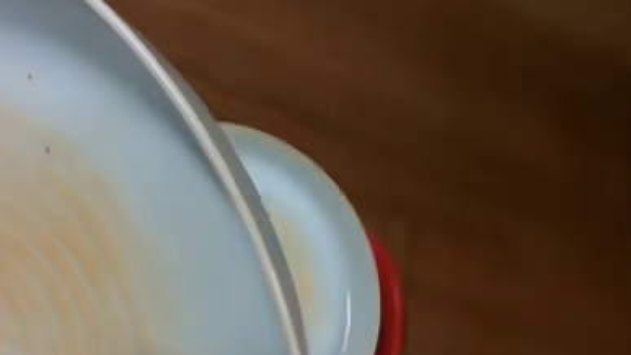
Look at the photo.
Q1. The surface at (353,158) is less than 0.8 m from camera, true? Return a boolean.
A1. True

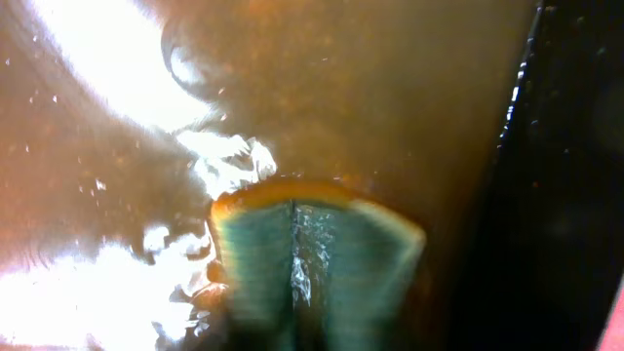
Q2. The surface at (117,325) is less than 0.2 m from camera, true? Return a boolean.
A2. True

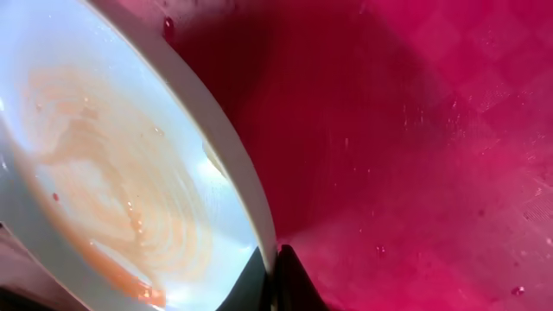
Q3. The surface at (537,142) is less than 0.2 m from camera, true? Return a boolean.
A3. True

